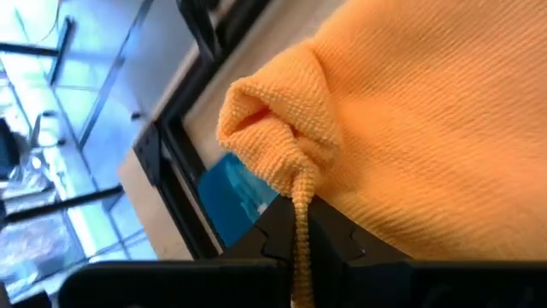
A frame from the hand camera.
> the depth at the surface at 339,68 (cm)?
13.1 centimetres
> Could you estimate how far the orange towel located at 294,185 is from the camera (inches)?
4.0 inches
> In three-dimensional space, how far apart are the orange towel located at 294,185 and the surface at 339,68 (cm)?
6.5 centimetres
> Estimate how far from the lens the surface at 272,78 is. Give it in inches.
4.4 inches
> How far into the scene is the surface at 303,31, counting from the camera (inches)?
8.6 inches
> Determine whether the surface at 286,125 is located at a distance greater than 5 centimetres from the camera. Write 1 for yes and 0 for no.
1
